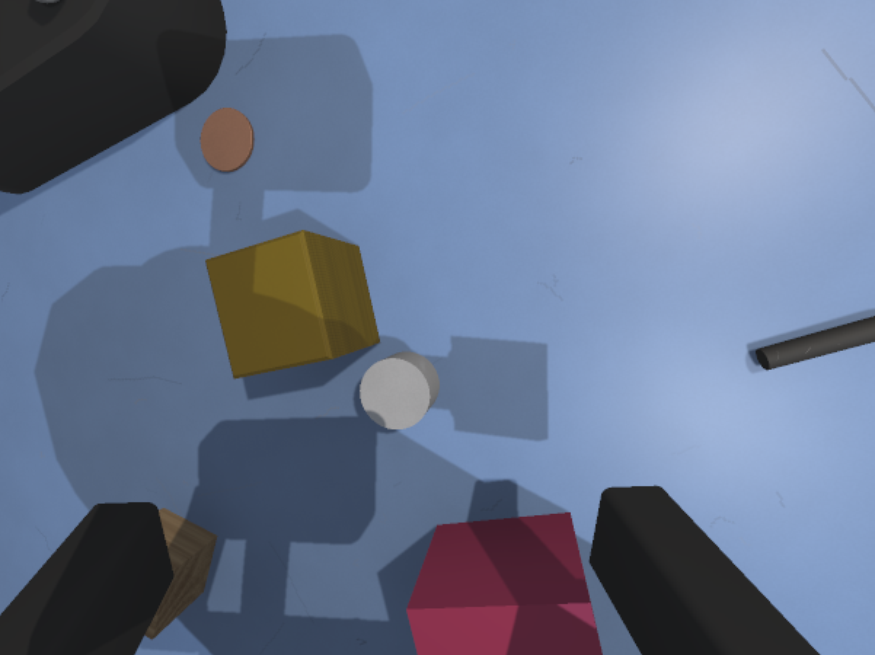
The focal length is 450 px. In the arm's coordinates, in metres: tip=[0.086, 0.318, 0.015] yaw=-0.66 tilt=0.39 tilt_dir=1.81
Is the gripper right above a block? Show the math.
Block: pixel (507, 613)
Going straight down, the gripper lands at: (444, 425)
Offset right in the image ≈ 0.023 m
Offset up in the image ≈ -0.035 m
Image right, in the arm's axes = (cos(yaw), sin(yaw)) = (cos(-0.66), sin(-0.66)) = (0.790, -0.613)
Image up, in the arm's axes = (-sin(yaw), cos(yaw)) = (0.613, 0.790)
Move = offset right × image right + offset up × image up = 0.023 × (0.790, -0.613) + (-0.035) × (0.613, 0.790) = (-0.003, -0.042) m
Target = tip + move = (0.086, 0.318) + (-0.003, -0.042) = (0.083, 0.276) m
Length of the move = √((-0.003)² + (-0.042)²) = 0.042 m
Lined up (within 0.02 m)? 0.042 ≥ 0.02, so no
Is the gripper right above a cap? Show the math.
Cap: pixel (399, 390)
Going straight down, the gripper lands at: (444, 425)
Offset right in the image ≈ -0.012 m
Offset up in the image ≈ 0.016 m
Image right, in the arm's axes = (cos(yaw), sin(yaw)) = (cos(-0.66), sin(-0.66)) = (0.790, -0.613)
Image up, in the arm's axes = (-sin(yaw), cos(yaw)) = (0.613, 0.790)
Move = offset right × image right + offset up × image up = -0.012 × (0.790, -0.613) + 0.016 × (0.613, 0.790) = (0.000, 0.020) m
Target = tip + move = (0.086, 0.318) + (0.000, 0.020) = (0.086, 0.338) m
Length of the move = √(0.000² + 0.020²) = 0.02000 m
Lined up (within 0.02 m)? 0.02000 ≥ 0.02, so no
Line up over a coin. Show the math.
Coin: pixel (227, 140)
Going straight down, the gripper lands at: (444, 425)
Offset right in the image ≈ -0.083 m
Offset up in the image ≈ 0.109 m
Image right, in the arm's axes = (cos(yaw), sin(yaw)) = (cos(-0.66), sin(-0.66)) = (0.790, -0.613)
Image up, in the arm's axes = (-sin(yaw), cos(yaw)) = (0.613, 0.790)
Move = offset right × image right + offset up × image up = -0.083 × (0.790, -0.613) + 0.109 × (0.613, 0.790) = (0.001, 0.137) m
Target = tip + move = (0.086, 0.318) + (0.001, 0.137) = (0.087, 0.455) m
Length of the move = √(0.001² + 0.137²) = 0.137 m
Lined up to begin with (within 0.02 m)? 0.137 ≥ 0.02, so no
